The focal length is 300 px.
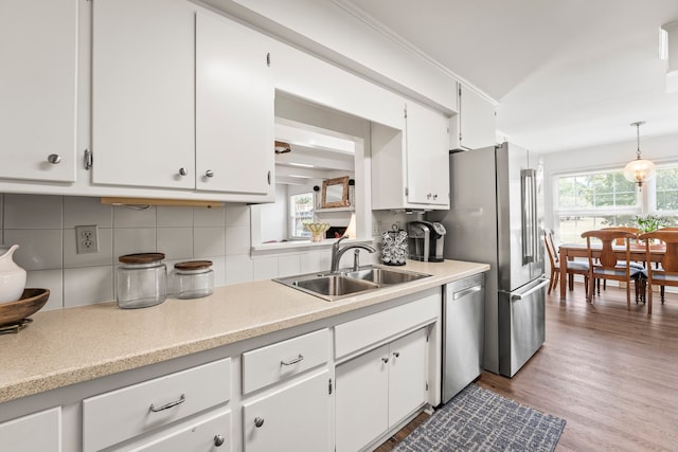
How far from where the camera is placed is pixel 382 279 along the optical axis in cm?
212

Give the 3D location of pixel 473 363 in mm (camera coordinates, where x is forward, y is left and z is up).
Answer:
(2119, -944, -970)

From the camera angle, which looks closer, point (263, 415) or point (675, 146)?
point (263, 415)

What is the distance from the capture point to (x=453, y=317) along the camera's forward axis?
1921 mm

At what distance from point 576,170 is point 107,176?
692 cm

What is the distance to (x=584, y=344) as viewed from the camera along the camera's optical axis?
2777 millimetres

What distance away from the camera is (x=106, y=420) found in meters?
0.77

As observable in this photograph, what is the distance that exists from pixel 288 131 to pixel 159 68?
5.32ft

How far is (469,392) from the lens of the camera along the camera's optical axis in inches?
80.4

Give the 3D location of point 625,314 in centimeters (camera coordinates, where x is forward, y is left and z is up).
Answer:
(356, -339, -105)

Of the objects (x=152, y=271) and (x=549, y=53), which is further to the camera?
(x=549, y=53)

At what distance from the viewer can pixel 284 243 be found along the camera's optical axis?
1856mm

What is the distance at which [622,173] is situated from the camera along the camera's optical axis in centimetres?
512

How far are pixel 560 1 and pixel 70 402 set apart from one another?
8.95 ft

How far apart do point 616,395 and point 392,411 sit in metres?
1.61

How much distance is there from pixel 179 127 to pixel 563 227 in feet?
22.1

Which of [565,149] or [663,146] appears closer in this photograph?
[663,146]

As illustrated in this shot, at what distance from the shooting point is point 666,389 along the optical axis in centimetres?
204

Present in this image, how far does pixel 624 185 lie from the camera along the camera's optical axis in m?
5.12

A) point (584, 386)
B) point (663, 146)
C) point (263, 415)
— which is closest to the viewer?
point (263, 415)

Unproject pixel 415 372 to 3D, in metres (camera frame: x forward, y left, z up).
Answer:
(1.72, -0.44, -0.83)

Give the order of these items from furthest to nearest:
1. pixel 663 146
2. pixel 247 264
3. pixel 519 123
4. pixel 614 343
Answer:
pixel 663 146 > pixel 519 123 > pixel 614 343 > pixel 247 264

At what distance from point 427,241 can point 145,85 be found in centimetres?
202
